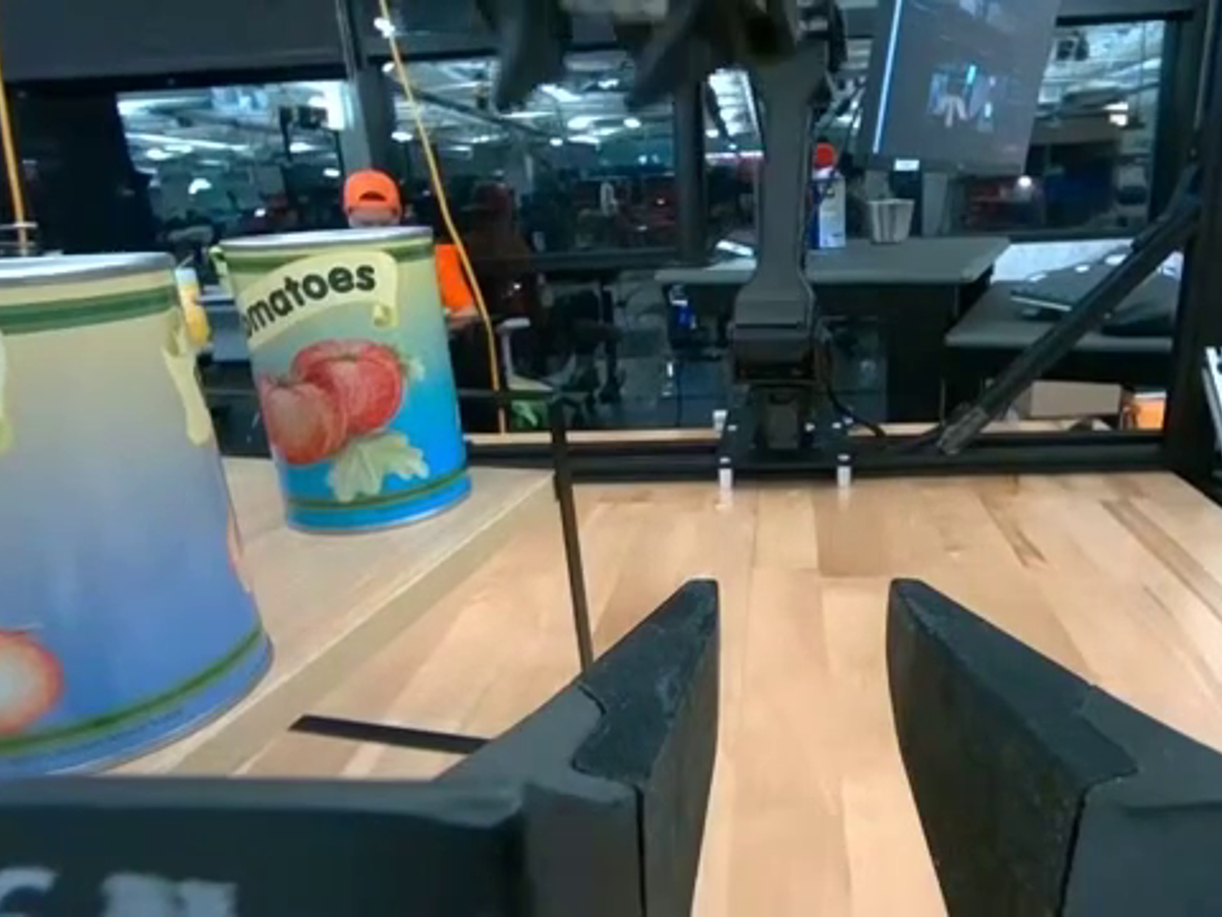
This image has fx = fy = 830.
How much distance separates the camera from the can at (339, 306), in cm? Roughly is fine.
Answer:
about 26 cm
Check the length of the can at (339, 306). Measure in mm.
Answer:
about 97 mm
